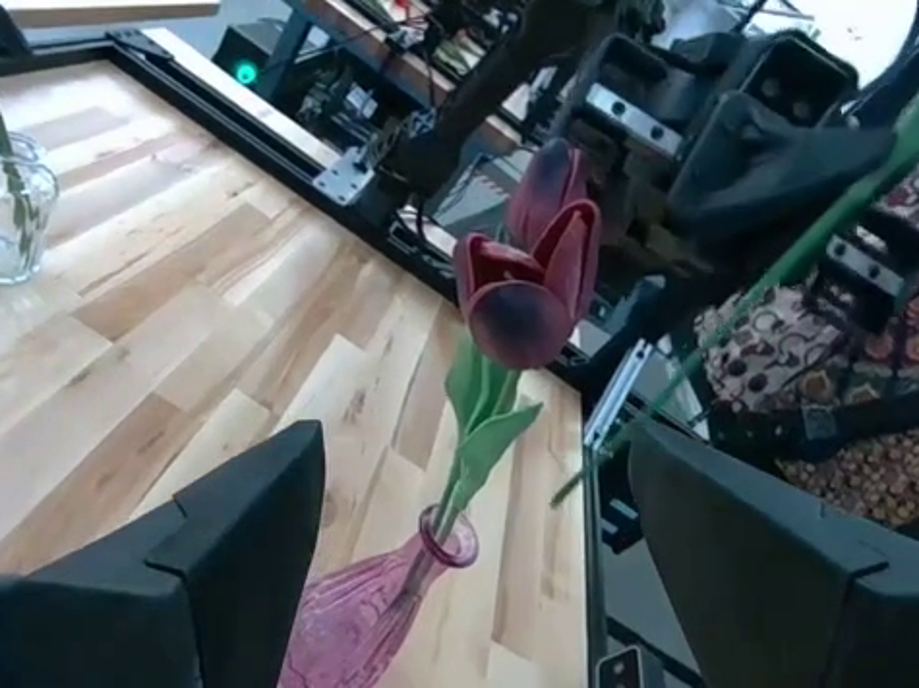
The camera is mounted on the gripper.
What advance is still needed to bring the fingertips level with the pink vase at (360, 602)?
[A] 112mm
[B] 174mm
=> B
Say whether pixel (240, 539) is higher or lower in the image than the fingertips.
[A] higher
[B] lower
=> B
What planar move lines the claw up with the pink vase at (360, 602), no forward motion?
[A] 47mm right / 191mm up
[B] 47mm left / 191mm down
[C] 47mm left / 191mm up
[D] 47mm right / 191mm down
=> B
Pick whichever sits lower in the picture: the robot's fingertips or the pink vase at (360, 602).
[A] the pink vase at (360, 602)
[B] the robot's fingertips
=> A
